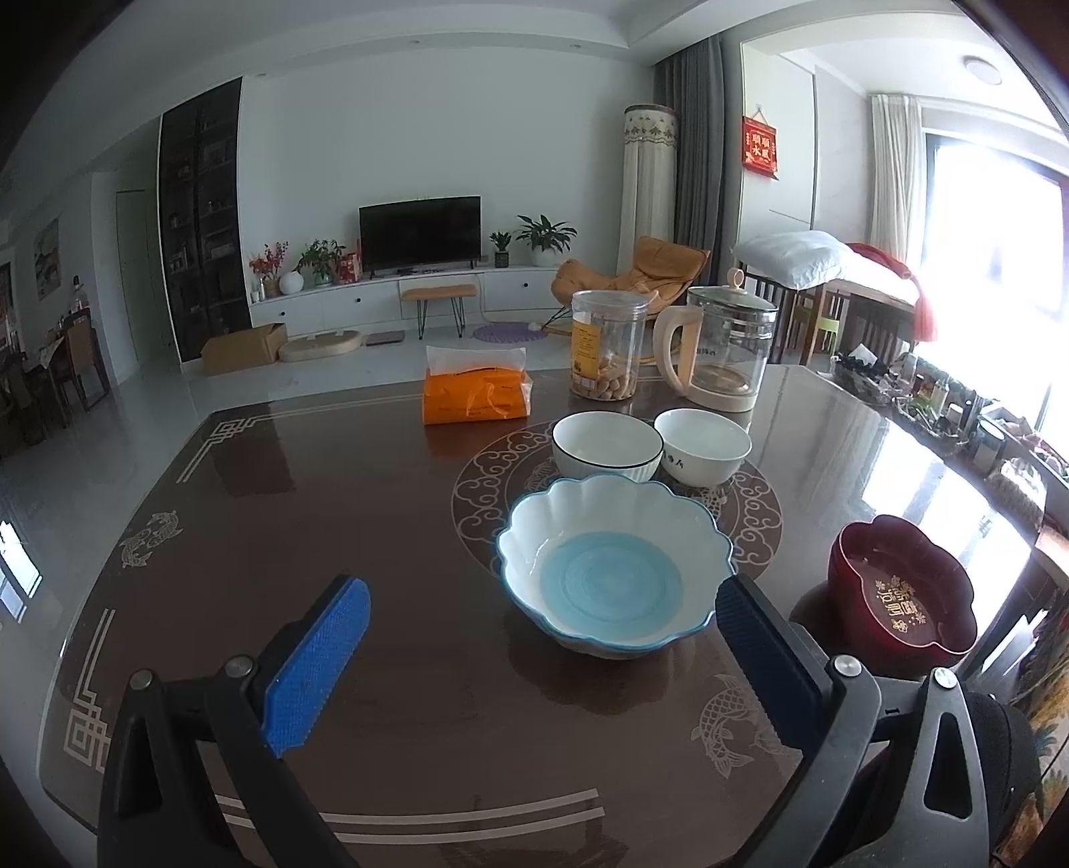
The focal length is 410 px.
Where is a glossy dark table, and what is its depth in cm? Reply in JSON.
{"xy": [301, 535], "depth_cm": 36.1}
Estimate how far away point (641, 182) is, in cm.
236.6
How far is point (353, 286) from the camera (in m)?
2.46
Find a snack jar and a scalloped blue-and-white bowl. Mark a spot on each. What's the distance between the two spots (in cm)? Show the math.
Snack jar: pixel (608, 344), depth ≈ 57.6 cm
Scalloped blue-and-white bowl: pixel (612, 568), depth ≈ 33.0 cm
Gap in the image plane ≈ 26.0 cm
Depth gap = 57.6 - 33.0 = 24.6 cm
Distance = sqrt(gap in the image plane^2 + depth gap^2) = sqrt(26.0^2 + 24.6^2) = 35.8 cm
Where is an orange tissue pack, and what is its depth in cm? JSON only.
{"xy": [476, 394], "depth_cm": 54.2}
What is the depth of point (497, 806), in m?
0.18
